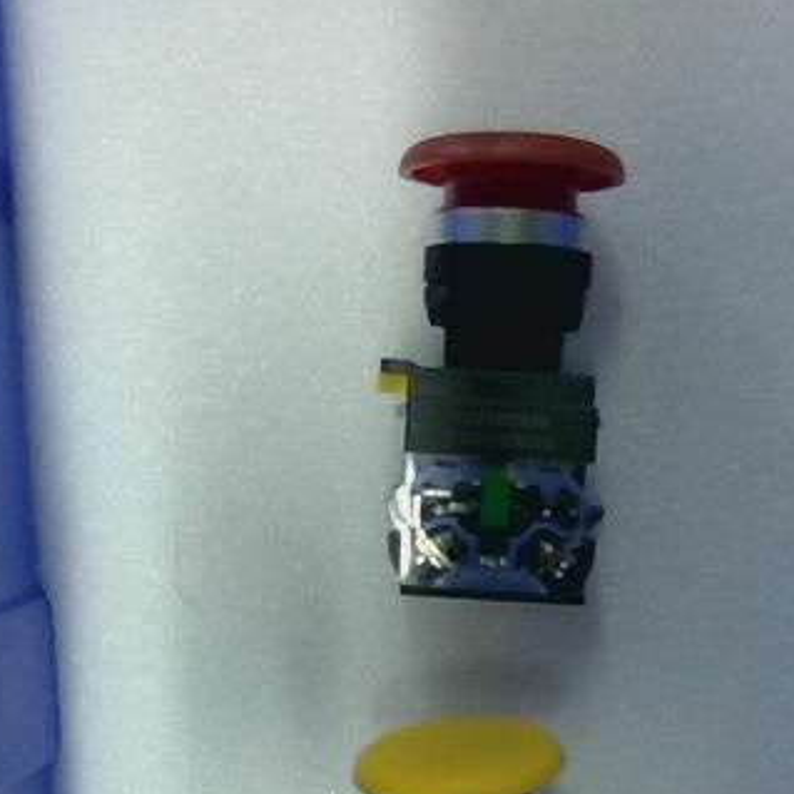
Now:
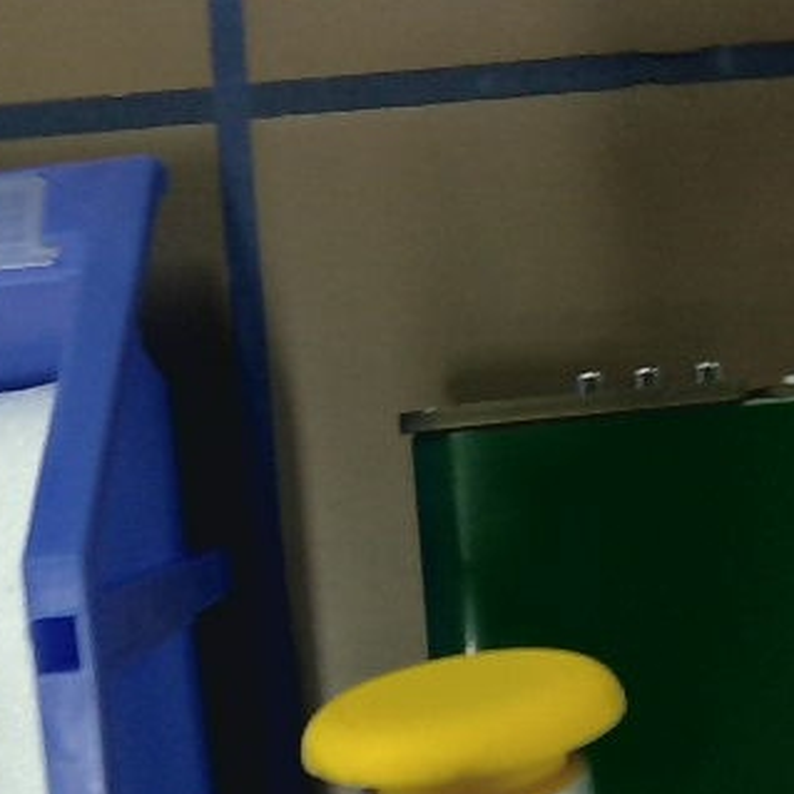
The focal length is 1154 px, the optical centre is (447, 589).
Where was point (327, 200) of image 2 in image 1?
out of view
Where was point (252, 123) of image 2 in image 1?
out of view
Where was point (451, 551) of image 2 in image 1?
out of view
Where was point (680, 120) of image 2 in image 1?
out of view
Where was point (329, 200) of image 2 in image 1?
out of view
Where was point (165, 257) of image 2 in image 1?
out of view
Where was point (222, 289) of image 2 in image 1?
out of view
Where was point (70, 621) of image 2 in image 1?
out of view
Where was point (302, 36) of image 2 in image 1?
out of view
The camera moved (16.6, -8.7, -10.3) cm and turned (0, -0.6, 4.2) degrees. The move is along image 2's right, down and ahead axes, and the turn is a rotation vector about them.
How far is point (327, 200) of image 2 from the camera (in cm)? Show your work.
Same point in image 1: out of view, so can't triangulate
Estimated depth ≈ 33.6 cm
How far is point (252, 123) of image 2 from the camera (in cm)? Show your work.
Same point in image 1: out of view, so can't triangulate
Estimated depth ≈ 33.4 cm
